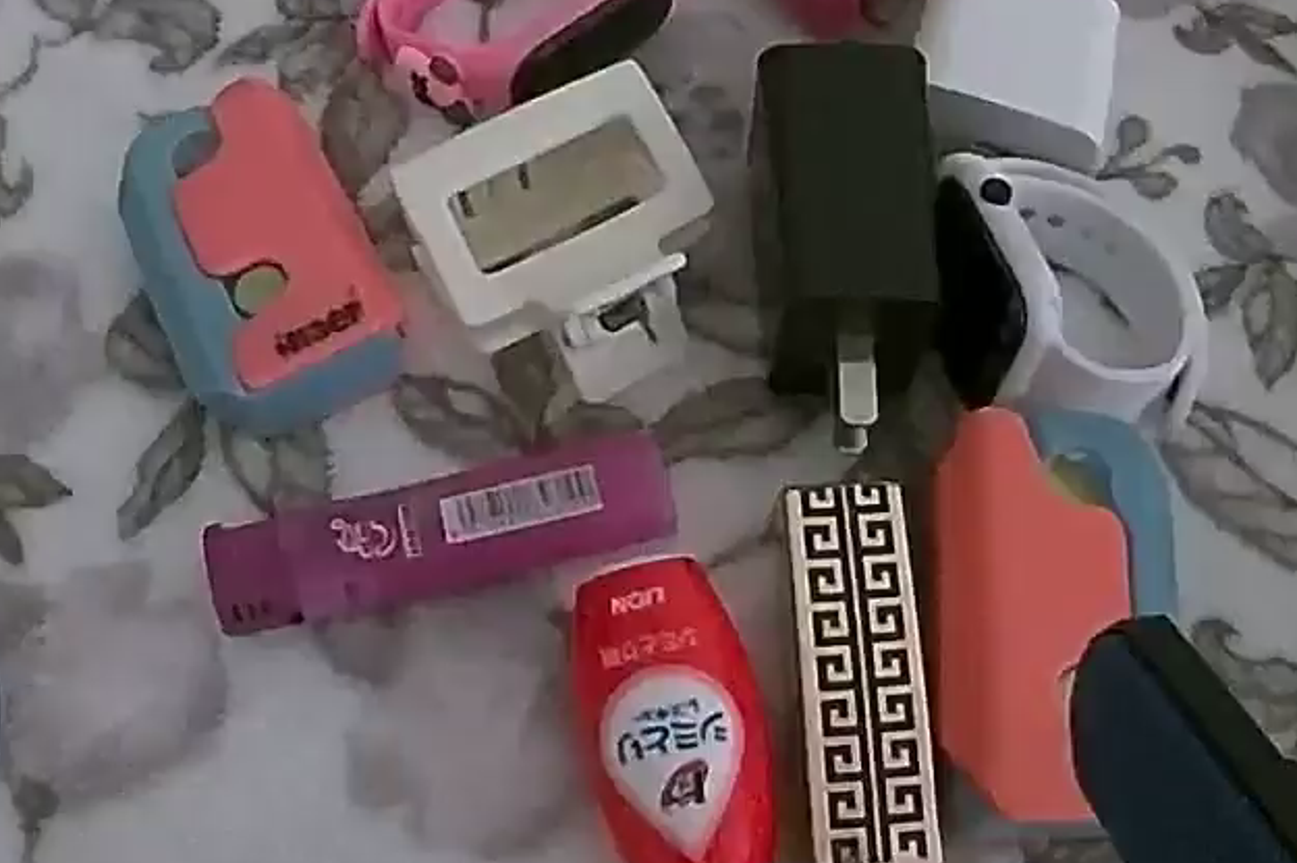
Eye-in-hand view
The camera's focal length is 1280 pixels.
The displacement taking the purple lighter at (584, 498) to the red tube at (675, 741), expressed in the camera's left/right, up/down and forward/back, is 1.3 cm right, 3.2 cm down and 3.2 cm back.
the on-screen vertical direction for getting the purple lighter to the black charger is up
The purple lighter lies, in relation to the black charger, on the left side of it in the image.
